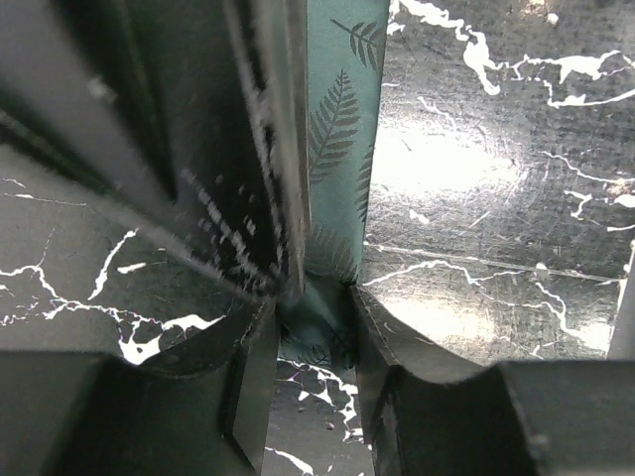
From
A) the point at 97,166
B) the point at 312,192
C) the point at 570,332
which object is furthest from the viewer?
the point at 570,332

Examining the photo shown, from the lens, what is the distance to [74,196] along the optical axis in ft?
0.480

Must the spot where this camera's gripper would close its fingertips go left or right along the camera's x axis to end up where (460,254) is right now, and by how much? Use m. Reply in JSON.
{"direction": "right", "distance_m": 0.058}

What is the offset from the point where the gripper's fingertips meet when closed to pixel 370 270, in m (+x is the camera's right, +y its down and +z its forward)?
(0.022, -0.008, 0.005)

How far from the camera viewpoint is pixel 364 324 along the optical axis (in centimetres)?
11.0

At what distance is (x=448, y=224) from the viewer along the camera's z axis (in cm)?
15.2

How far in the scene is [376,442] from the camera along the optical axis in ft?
0.298

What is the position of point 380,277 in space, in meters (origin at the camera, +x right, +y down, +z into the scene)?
(0.025, 0.014, 0.155)

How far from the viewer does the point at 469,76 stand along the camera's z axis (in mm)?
143

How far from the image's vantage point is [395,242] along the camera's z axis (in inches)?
6.00

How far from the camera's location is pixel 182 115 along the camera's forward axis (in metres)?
0.057

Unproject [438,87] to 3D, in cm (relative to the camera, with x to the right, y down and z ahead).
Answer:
(4.4, -5.7, 14.3)

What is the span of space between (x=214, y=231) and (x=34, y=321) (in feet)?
0.420

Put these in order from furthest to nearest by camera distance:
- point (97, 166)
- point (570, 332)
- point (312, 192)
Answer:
point (570, 332) > point (312, 192) > point (97, 166)

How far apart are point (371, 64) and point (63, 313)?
0.502ft

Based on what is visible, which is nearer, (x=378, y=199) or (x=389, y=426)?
(x=389, y=426)

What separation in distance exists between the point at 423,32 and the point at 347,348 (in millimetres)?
122

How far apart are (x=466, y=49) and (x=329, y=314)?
111 mm

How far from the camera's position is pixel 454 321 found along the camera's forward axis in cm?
15.9

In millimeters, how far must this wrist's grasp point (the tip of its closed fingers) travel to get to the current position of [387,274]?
30

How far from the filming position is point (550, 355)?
16.2 centimetres

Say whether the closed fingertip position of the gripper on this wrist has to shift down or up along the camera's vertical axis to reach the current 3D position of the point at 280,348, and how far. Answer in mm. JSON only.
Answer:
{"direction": "down", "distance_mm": 24}

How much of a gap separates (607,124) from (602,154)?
11 mm

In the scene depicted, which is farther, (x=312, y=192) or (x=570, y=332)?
(x=570, y=332)

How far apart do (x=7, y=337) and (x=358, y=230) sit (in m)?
0.147

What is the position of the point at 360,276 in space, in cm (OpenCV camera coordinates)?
(1.7, 1.4, 15.4)

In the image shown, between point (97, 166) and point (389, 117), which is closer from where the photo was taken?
point (97, 166)
